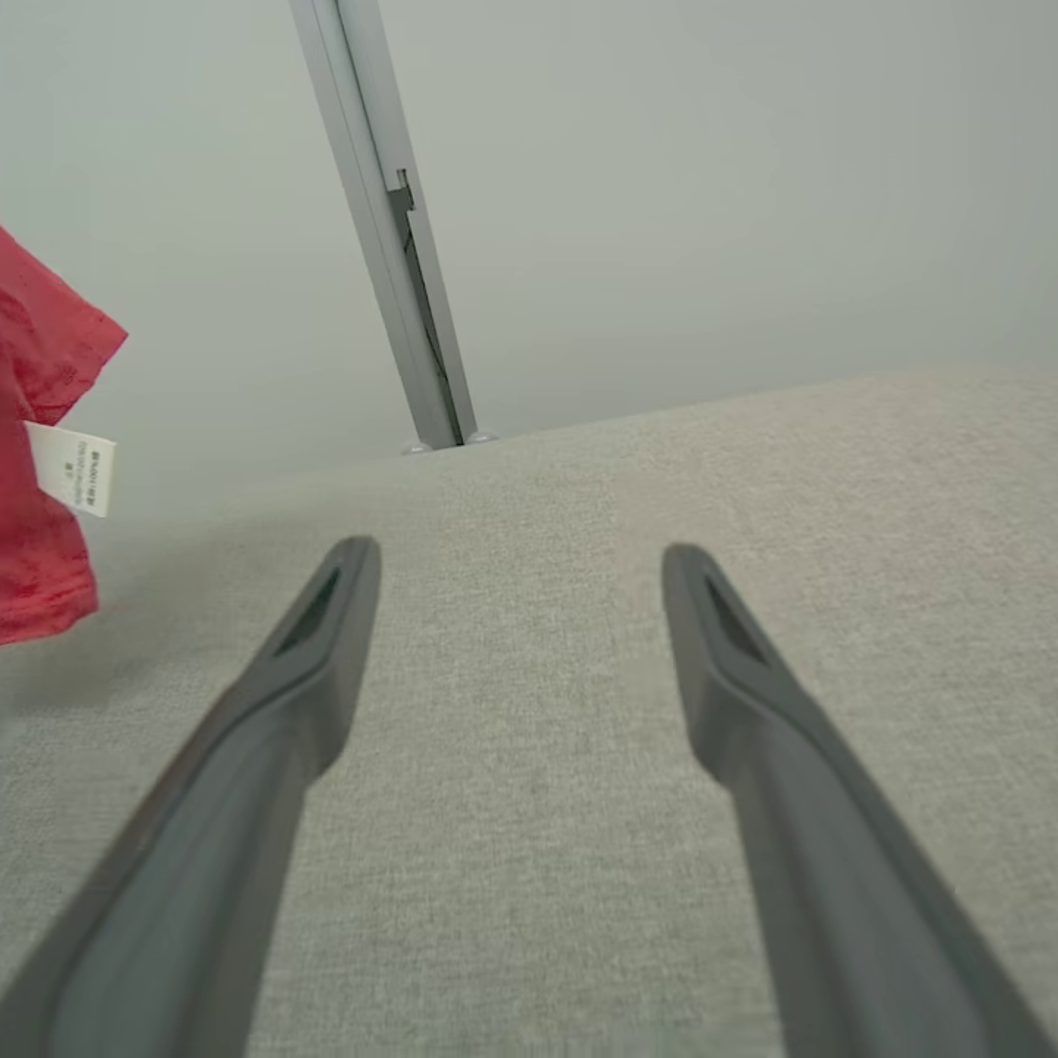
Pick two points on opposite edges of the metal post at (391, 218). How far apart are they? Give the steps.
Real span ≈ 6.5 cm
Edges: (356, 228), (426, 209)
Span in the image = √((426 - 356)² + (228 - 209)²) = 73 px
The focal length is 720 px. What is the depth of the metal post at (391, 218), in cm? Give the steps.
Distance = focal length · real span / span in the image = 720 · 6.5 / 73 = 64.1 cm
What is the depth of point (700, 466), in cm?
36.1
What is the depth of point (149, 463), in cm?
77.7
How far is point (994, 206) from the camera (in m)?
0.62
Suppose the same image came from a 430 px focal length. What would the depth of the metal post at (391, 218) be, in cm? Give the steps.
Distance = focal length · real span / span in the image = 430 · 6.5 / 73 = 38.3 cm
